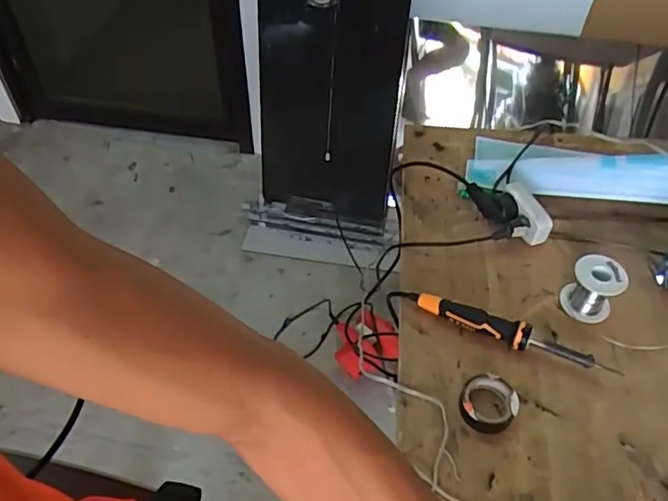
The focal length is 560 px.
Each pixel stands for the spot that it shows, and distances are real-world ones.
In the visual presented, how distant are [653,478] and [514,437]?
0.125 metres

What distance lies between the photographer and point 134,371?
0.246 m

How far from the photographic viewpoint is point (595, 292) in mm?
601

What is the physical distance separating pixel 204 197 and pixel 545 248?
54.29 inches

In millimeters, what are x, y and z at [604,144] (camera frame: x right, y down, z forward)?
(386, -151, 803)

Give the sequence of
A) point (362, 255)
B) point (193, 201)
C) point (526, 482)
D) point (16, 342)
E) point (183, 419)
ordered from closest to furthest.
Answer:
point (16, 342)
point (183, 419)
point (526, 482)
point (362, 255)
point (193, 201)

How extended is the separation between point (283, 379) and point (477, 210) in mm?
489

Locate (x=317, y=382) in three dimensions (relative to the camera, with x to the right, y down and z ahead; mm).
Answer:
(-9, 77, 329)

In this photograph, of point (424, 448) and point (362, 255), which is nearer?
point (424, 448)

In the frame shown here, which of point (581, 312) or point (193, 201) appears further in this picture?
point (193, 201)

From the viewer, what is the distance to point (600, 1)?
1.458 metres

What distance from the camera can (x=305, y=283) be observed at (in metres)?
1.638

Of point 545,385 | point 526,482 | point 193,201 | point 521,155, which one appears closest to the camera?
point 526,482

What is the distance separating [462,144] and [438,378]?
1.233ft

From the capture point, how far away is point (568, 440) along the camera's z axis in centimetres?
53.6

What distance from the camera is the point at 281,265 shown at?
5.502 ft

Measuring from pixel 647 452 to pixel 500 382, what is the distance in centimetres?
14.4

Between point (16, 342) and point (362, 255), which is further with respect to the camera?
point (362, 255)

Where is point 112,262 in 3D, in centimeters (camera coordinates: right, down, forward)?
(-10.1, 0.6, 25.5)

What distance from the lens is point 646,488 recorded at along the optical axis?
506 millimetres

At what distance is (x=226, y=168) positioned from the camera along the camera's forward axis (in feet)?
6.590

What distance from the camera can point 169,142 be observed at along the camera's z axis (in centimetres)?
203.1

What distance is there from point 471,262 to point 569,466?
248 millimetres
